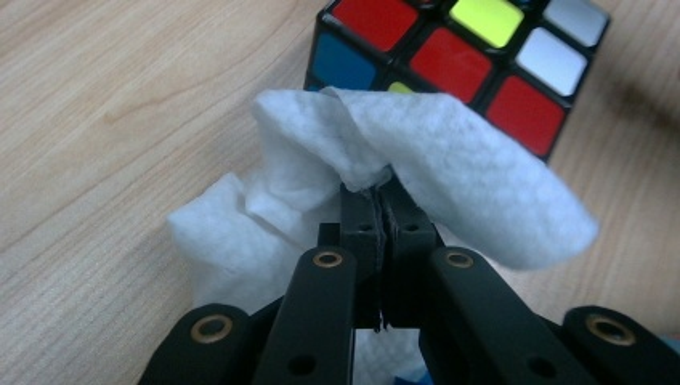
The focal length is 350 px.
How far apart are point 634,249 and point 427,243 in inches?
4.78

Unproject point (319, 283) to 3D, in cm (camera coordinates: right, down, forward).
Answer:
(-0.3, 1.5, 5.9)

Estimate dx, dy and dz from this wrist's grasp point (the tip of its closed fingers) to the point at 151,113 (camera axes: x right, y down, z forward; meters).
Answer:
(-0.072, -0.034, 0.001)

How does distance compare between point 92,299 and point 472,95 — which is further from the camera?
point 92,299

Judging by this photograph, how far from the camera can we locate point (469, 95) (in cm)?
7.4

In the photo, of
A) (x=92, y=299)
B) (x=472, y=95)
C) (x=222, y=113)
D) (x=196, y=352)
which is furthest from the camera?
(x=222, y=113)

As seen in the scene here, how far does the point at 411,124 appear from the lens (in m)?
0.063

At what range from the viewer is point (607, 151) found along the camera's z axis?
15.1cm

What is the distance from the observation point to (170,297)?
0.324ft

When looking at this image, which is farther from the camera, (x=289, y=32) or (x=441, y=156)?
(x=289, y=32)

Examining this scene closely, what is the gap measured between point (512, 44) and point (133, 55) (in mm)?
119

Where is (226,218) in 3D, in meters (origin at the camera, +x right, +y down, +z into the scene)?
(-0.030, 0.007, 0.093)

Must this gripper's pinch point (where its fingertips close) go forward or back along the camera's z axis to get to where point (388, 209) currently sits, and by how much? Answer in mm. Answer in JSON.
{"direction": "back", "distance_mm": 36}

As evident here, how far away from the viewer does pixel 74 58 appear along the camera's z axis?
0.377 feet

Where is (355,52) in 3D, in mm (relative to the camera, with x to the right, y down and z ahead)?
(3, -30, 74)

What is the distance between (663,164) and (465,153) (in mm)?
154

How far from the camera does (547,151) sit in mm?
74

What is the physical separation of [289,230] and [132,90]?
0.245 feet

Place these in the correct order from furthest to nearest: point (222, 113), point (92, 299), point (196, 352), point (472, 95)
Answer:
1. point (222, 113)
2. point (92, 299)
3. point (472, 95)
4. point (196, 352)

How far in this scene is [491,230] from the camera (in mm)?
65

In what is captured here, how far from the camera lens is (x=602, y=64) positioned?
0.167 metres

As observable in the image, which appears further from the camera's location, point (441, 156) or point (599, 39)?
point (599, 39)

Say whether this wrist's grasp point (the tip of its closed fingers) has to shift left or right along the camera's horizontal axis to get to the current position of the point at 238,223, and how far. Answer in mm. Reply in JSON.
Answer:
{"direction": "left", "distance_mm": 37}

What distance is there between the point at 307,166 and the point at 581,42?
0.073m

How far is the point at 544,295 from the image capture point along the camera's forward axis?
0.123 meters

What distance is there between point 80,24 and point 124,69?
2.3cm

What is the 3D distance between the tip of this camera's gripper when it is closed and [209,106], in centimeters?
6.6
